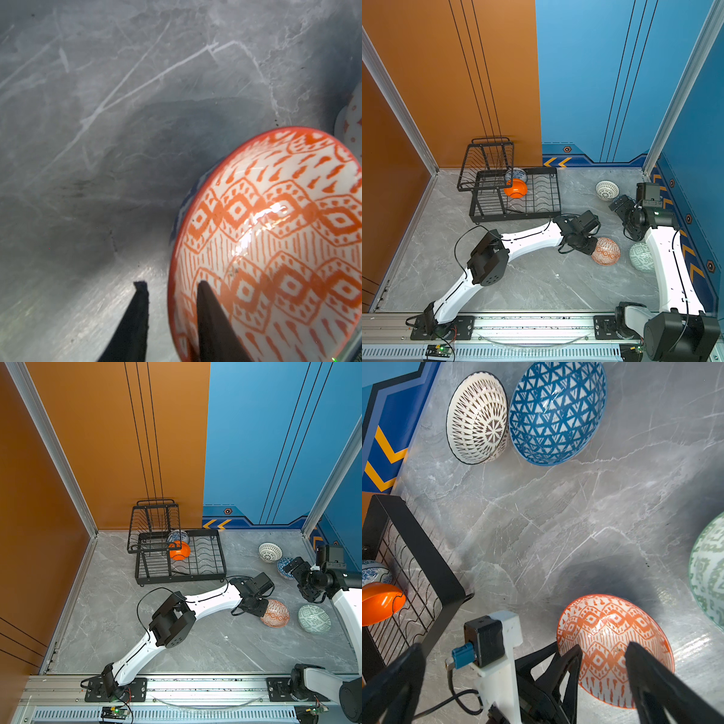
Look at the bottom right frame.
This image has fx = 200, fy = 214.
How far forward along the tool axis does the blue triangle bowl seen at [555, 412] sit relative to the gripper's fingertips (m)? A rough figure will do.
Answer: 0.25
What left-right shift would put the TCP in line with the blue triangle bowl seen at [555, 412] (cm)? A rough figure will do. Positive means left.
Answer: -5
